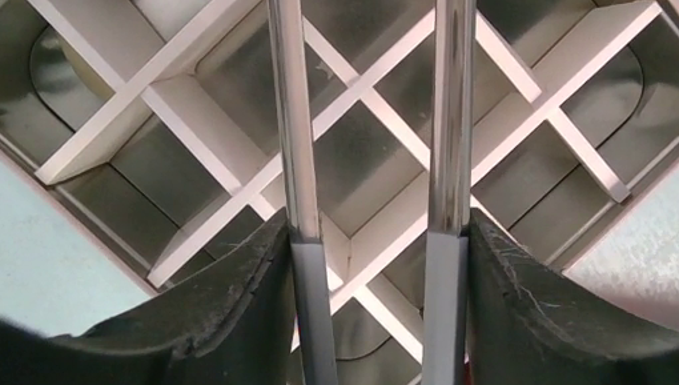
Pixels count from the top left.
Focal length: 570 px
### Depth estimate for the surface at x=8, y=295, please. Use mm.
246

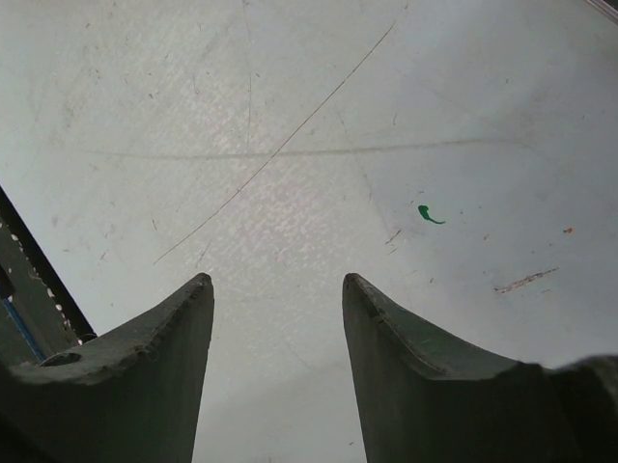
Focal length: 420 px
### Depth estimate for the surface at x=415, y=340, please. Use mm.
88

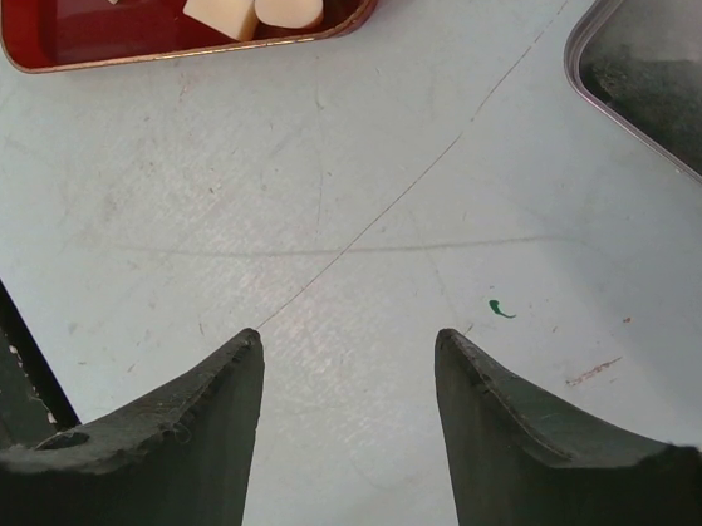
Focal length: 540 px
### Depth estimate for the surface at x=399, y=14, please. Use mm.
253

